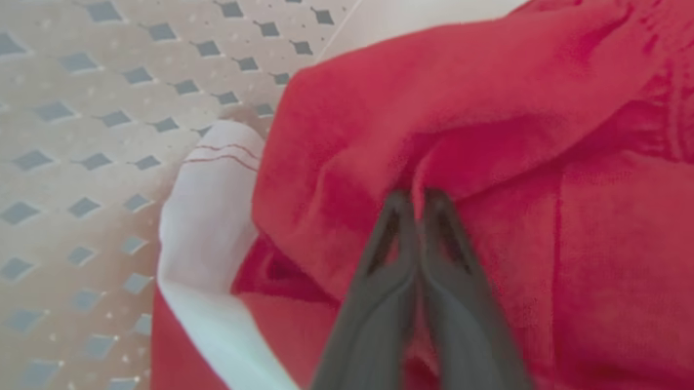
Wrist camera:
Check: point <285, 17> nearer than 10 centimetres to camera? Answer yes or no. no
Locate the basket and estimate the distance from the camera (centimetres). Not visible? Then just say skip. <99, 42>, 11.6 centimetres
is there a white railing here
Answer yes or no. no
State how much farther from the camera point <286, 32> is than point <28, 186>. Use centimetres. By about 2.6 centimetres.
